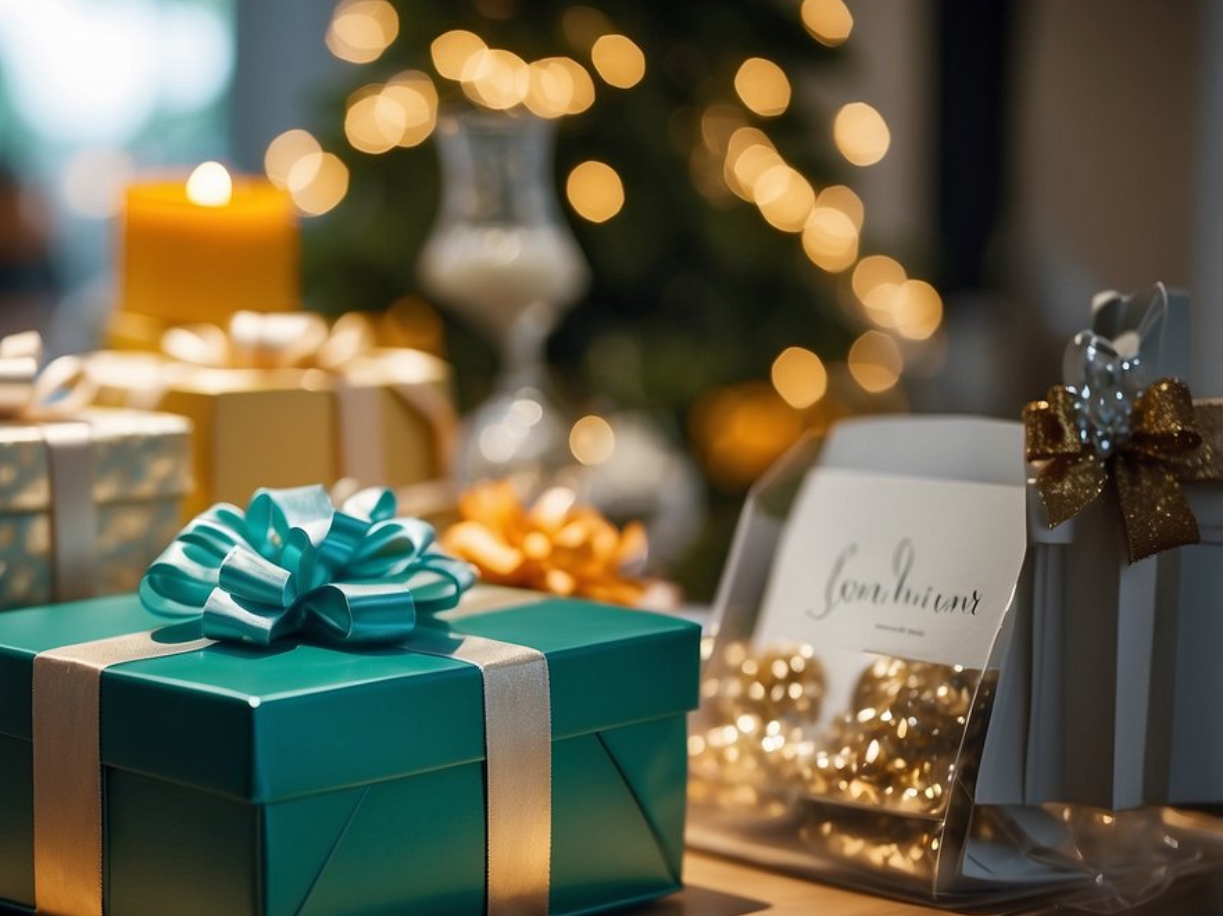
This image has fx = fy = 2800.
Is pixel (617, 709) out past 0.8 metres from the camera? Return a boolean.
True

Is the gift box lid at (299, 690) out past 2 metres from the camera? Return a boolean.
False

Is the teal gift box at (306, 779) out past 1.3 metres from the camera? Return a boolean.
False

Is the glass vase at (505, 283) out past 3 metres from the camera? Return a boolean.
False

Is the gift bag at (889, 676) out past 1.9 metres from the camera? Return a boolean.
False

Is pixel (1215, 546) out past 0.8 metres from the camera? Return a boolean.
True

